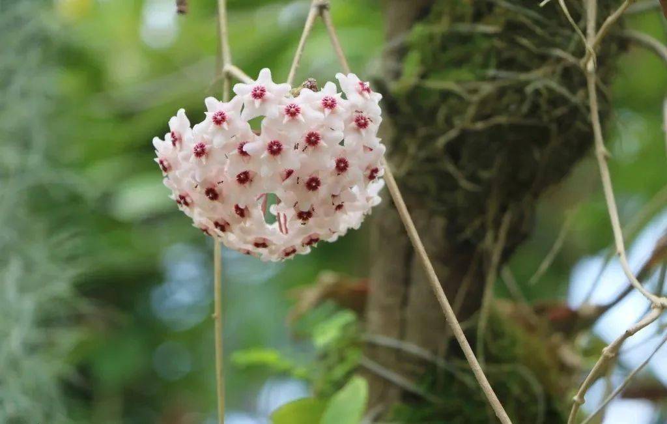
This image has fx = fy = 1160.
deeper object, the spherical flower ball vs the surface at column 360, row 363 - the surface at column 360, row 363
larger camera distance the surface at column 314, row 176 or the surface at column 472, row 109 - the surface at column 472, row 109
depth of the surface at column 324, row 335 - 600 millimeters
